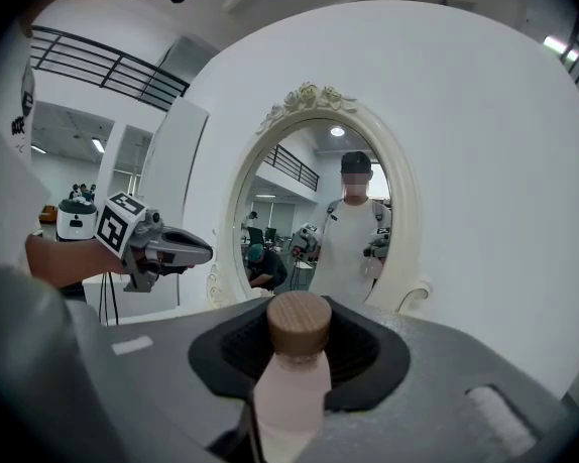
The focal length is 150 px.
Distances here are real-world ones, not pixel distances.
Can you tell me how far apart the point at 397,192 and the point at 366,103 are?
208mm

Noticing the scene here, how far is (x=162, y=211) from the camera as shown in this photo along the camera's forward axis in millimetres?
772

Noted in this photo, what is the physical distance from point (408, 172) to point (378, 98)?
0.609 ft

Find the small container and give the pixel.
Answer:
[290, 378]

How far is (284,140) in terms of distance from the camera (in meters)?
0.405

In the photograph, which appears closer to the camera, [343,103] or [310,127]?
[343,103]

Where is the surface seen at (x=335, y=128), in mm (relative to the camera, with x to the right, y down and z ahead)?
(106, -245, 308)

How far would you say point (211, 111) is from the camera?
809 millimetres

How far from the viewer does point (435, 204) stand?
18.0 centimetres

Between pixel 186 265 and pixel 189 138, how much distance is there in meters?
0.975

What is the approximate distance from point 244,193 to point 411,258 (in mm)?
488

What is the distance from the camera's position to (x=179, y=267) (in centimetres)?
23.6

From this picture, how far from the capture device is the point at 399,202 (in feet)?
0.678

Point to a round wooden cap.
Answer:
(301,323)

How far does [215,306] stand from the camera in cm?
51.5

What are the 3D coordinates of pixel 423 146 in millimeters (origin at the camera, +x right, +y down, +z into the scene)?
(230, -147, 186)

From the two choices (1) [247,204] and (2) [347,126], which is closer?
(2) [347,126]

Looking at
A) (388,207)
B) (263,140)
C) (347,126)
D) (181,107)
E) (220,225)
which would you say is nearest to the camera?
(388,207)

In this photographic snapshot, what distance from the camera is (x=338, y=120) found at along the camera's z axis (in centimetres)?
28.8
